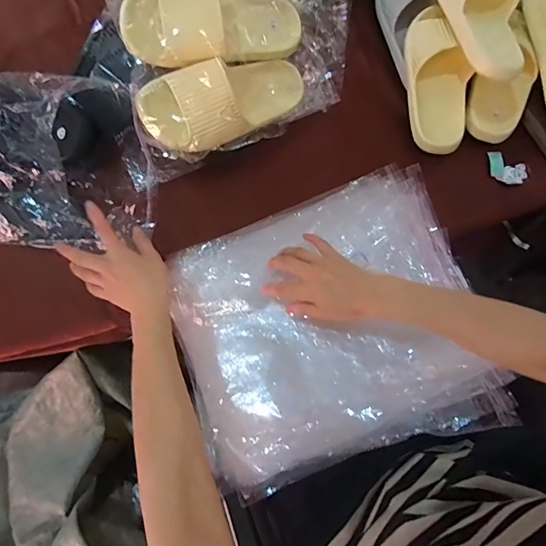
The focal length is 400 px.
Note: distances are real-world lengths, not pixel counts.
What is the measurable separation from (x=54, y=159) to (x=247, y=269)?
294 millimetres

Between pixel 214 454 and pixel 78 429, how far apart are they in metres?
0.403

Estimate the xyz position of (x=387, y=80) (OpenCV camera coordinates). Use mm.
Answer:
(199, -335, 688)

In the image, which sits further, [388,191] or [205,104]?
[388,191]

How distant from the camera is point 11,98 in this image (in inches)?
21.16

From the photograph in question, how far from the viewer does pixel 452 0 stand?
0.606 metres

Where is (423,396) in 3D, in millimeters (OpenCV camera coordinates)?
(191, 156, 502)

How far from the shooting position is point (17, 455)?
740 mm

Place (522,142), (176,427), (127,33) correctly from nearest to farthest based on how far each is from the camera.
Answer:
(176,427) < (127,33) < (522,142)

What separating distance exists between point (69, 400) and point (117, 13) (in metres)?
0.631

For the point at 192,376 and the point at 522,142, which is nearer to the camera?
the point at 192,376

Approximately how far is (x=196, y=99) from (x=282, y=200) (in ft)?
0.620

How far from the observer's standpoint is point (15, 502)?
0.712m

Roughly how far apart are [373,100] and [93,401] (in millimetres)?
731

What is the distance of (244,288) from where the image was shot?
1.899ft

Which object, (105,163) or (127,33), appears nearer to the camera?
(127,33)

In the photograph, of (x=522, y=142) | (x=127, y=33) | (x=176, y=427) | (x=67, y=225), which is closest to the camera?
(x=176, y=427)

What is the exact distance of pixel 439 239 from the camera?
583 millimetres

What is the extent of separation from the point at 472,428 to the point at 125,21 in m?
0.655

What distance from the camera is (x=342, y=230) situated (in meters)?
0.589

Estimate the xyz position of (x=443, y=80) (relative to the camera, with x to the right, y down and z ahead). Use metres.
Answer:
(0.269, -0.303, 0.624)

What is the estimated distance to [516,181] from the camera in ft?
2.110

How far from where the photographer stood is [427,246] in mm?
581
